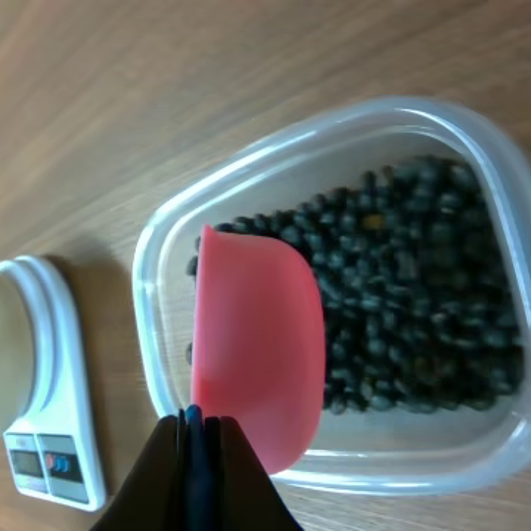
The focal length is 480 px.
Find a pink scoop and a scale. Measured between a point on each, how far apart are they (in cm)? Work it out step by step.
Pink scoop: pixel (258, 341), depth: about 12.2 cm
Scale: pixel (49, 437), depth: about 40.7 cm
Difference across the image: about 19.2 cm
Depth difference = 40.7 - 12.2 = 28.5 cm
Total distance = sqrt(difference across the image^2 + depth difference^2) = sqrt(19.2^2 + 28.5^2) = 34.4 cm
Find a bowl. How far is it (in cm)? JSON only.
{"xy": [390, 452], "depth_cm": 21.3}
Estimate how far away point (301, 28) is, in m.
0.245
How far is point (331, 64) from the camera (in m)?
0.233
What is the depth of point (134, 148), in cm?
34.9
